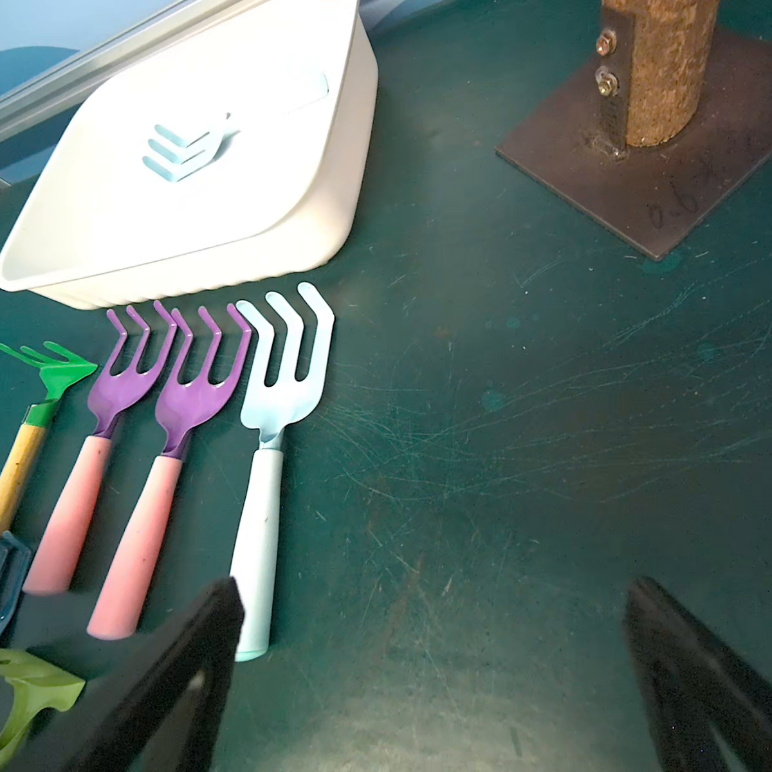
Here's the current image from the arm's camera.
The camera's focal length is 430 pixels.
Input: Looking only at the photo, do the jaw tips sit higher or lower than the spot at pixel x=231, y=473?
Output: Lower.
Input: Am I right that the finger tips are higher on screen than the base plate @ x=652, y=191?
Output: No.
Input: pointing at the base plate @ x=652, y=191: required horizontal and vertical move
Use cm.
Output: Right by 13.8 centimetres, up by 6.1 centimetres.
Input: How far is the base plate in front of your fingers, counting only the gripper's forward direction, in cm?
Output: Roughly 21.8 centimetres.
